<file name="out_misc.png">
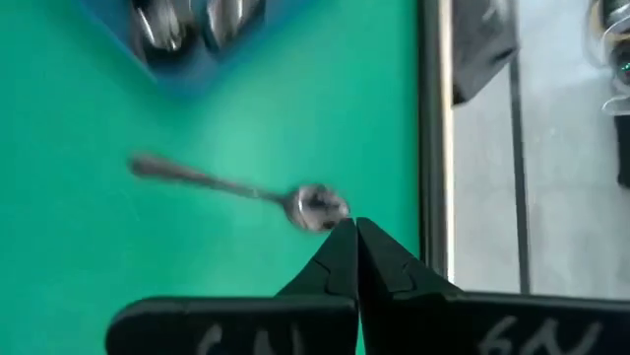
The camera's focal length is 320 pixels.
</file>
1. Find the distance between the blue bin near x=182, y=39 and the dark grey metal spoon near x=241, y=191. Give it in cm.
Around 12.2 centimeters.
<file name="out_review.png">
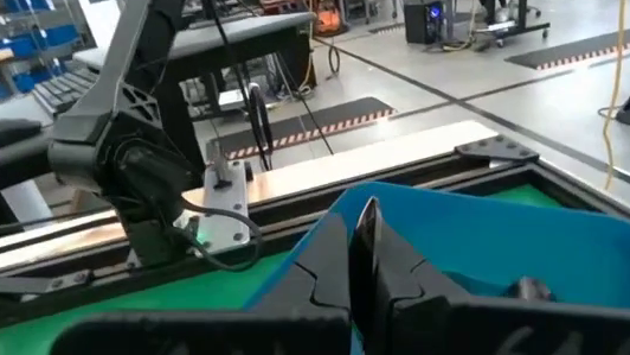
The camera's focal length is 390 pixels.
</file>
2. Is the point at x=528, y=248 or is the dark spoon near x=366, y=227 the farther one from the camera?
That's the point at x=528, y=248.
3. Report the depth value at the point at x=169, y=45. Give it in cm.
About 33.8 centimeters from the camera.
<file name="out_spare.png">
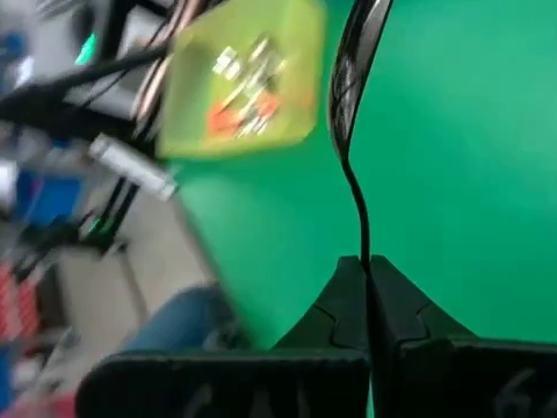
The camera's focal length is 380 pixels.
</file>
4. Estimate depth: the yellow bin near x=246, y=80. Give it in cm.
Maybe 54.6 centimeters.
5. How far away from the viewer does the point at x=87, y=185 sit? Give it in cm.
228.0 centimeters, roughly.
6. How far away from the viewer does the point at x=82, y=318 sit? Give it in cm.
It's roughly 291.9 centimeters from the lens.
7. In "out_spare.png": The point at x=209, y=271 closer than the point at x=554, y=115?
No
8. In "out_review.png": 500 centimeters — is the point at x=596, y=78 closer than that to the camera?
Yes
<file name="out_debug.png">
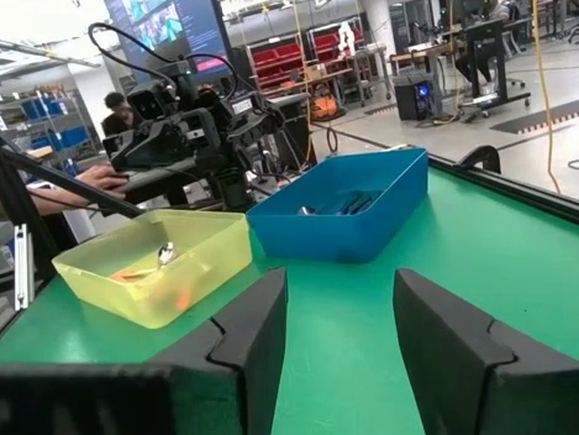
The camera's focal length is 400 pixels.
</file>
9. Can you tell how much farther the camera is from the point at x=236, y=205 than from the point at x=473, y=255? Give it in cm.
My estimate is 28.7 centimeters.
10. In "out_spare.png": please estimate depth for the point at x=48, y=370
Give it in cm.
It's about 294.3 centimeters away.
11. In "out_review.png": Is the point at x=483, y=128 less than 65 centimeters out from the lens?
Yes
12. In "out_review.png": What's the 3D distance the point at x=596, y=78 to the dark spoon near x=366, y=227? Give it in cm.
Just about 350.6 centimeters.
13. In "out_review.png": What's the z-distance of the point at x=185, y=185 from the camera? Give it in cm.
Estimated at 32.0 centimeters.
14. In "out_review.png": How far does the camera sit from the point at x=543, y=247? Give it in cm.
That's 26.6 centimeters.
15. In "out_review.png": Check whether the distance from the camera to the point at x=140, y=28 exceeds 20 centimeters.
Yes
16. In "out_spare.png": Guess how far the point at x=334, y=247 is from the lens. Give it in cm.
Its depth is about 40.0 centimeters.
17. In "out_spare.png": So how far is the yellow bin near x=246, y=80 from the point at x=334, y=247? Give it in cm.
approx 28.8 centimeters
